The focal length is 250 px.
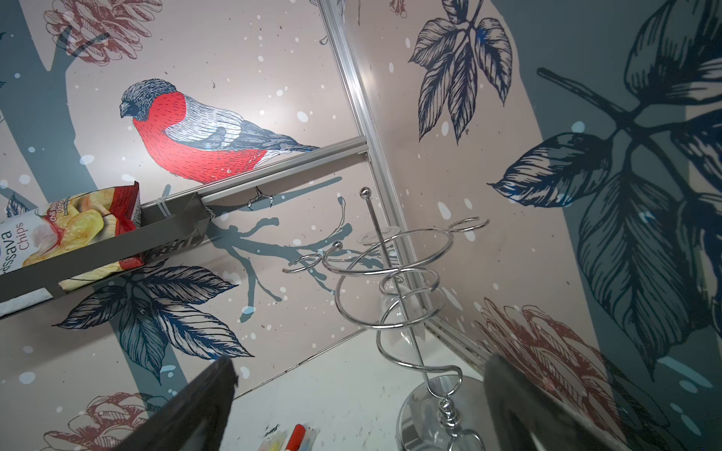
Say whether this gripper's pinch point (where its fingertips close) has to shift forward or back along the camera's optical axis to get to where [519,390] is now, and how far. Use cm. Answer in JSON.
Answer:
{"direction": "back", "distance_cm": 2.0}

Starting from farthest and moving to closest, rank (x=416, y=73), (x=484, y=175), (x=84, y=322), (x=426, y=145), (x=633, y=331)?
(x=84, y=322)
(x=426, y=145)
(x=416, y=73)
(x=484, y=175)
(x=633, y=331)

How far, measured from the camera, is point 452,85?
0.322 m

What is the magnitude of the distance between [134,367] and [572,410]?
79.5 cm

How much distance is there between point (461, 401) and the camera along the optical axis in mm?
332

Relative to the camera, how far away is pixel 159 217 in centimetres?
49.9

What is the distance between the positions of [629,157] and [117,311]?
2.687 feet

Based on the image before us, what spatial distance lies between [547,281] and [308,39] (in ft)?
2.192

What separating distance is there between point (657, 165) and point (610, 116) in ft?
0.145

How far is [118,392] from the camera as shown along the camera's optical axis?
0.531 m

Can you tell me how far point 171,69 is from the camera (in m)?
0.544

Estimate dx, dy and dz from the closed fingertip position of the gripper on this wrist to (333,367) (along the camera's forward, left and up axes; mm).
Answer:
(438, 54, -233)

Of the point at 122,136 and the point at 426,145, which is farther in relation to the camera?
the point at 122,136

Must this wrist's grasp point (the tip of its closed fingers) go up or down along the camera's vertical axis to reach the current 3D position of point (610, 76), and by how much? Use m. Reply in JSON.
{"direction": "up", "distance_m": 0.150}

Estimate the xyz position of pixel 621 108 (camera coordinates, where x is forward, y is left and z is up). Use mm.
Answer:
(184, -191, 78)

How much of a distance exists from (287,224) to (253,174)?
0.452 feet

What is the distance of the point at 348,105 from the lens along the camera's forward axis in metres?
0.639

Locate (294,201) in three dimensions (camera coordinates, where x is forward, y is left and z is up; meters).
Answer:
(0.621, 0.158, 0.049)

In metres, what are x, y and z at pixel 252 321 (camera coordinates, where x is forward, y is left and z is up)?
(0.602, 0.252, -0.219)

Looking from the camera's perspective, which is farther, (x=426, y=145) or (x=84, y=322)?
(x=84, y=322)

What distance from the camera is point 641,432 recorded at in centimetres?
26.6

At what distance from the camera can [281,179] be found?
24.03 inches

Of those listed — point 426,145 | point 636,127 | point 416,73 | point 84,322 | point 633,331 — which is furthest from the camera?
point 84,322

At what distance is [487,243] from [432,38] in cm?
27.0

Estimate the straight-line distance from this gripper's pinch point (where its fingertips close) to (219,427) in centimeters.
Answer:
5.1

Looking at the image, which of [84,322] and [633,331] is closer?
[633,331]

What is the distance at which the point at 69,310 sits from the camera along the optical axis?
51.0 cm
